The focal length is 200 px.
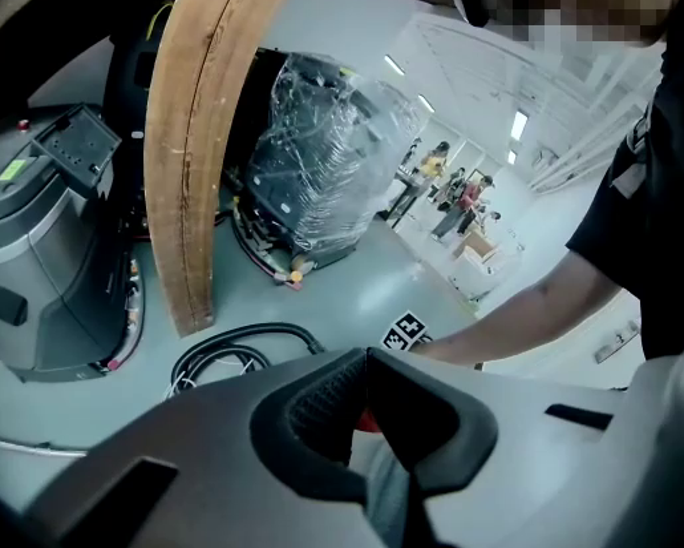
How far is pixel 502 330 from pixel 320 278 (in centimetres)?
113.4

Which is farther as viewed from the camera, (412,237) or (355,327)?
(412,237)

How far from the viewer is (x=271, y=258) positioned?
3.674 feet

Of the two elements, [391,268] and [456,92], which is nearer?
[391,268]

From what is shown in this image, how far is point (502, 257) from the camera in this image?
259.7cm

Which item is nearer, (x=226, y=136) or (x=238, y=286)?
(x=226, y=136)

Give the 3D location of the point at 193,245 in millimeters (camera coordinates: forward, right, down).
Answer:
(473, -393, -67)

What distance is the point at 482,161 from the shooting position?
433.0cm

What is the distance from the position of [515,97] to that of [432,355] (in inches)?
147.27

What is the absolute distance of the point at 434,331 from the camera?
1.525 meters

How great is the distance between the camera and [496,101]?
6.710 ft

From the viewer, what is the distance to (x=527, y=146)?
2563 millimetres

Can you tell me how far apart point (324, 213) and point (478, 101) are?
422.0cm

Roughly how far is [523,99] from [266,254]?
3849 millimetres

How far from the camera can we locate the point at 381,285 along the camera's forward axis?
1595 mm

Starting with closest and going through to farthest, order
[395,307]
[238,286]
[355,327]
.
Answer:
[238,286]
[355,327]
[395,307]

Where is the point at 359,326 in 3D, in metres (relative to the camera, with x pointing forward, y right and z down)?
(1.227, 0.103, 0.325)

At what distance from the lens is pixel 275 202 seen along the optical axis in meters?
0.953

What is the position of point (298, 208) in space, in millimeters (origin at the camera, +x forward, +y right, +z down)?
(912, -211, -306)

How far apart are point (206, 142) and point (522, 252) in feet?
12.119

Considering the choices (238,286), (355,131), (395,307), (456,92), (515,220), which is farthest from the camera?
(515,220)

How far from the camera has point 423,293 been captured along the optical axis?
6.003 ft

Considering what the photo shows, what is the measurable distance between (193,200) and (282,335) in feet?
2.445
